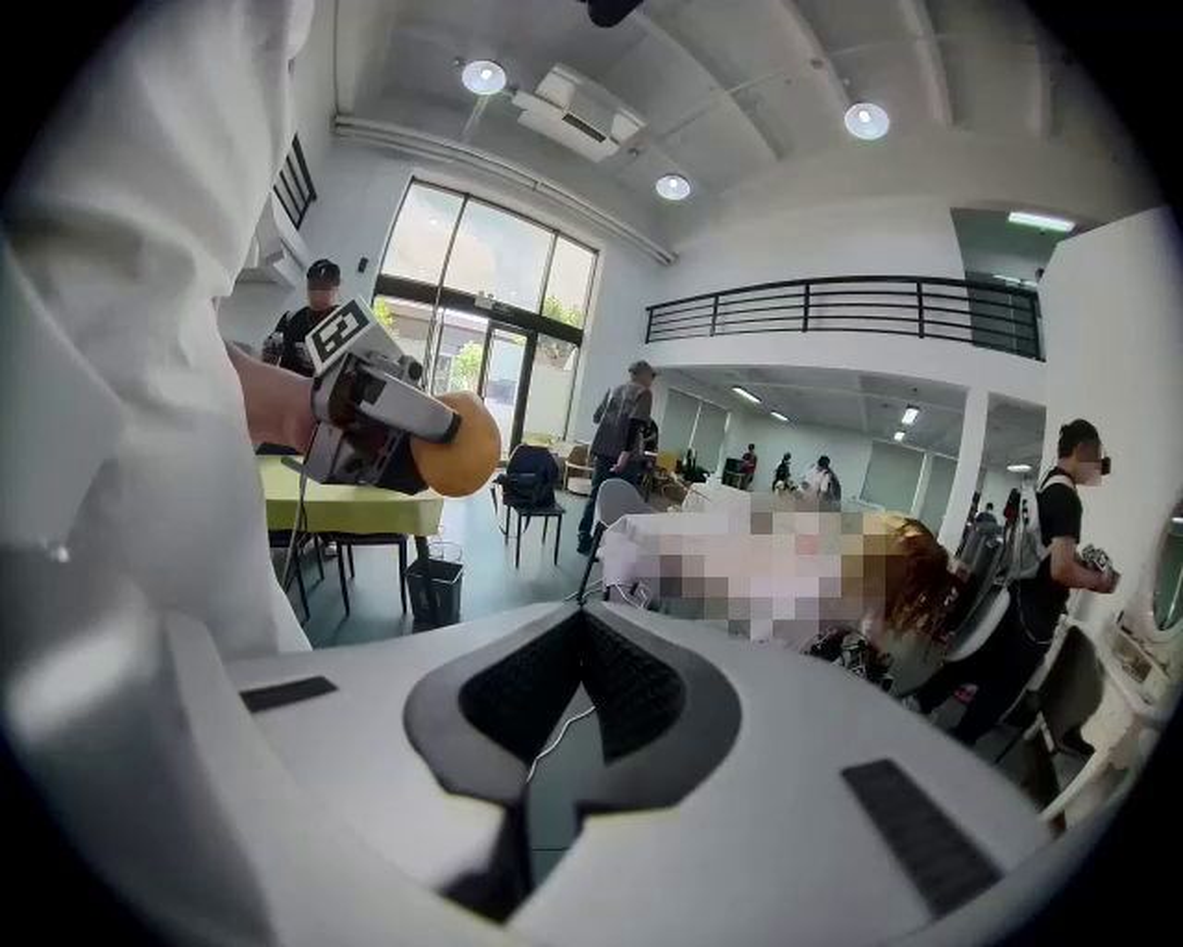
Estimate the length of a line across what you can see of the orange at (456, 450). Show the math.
Real span ≈ 7.2 cm
Edges: (433, 489), (484, 405)
Apparent span = sqrt((484 - 433)^2 + (489 - 405)^2) = 98 px
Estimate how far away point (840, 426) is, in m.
5.128
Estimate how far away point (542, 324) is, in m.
4.632
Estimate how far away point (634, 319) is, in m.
5.410
